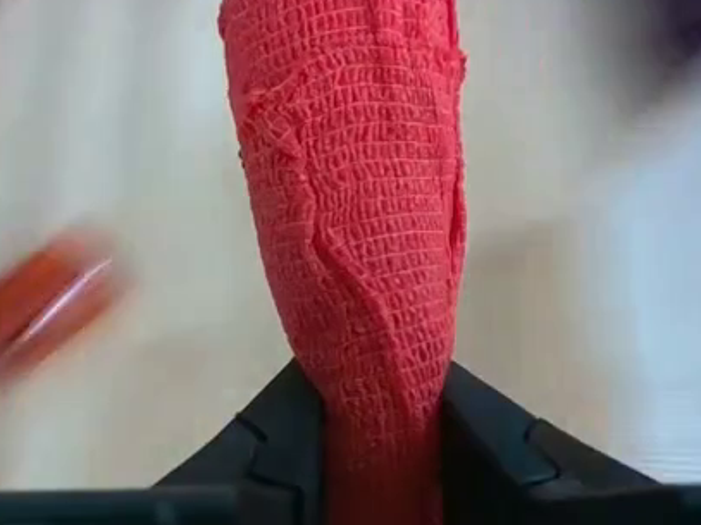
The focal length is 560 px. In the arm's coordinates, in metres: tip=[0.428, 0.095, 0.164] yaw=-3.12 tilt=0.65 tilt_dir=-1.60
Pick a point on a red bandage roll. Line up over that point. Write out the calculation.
Red bandage roll: at (364, 427)
Where the gripper would land: (385, 382)
Gap right in the image ≈ -0.006 m
Gap up in the image ≈ -0.010 m
Image right, in the arm's axes = (cos(yaw), sin(yaw)) = (cos(-3.12), sin(-3.12)) = (-1.000, -0.022)
Image up, in the arm's axes = (-sin(yaw), cos(yaw)) = (0.022, -1.000)
Move = gap right × image right + gap up × image up = -0.006 × (-1.000, -0.022) + (-0.010) × (0.022, -1.000) = (0.006, 0.010) m
Target = tip + move = (0.428, 0.095) + (0.006, 0.010) = (0.434, 0.105) m
Distance to move = √(0.006² + 0.010²) = 0.012 m
Lined up before the move (within 0.02 m)? 0.012 < 0.02, so yes
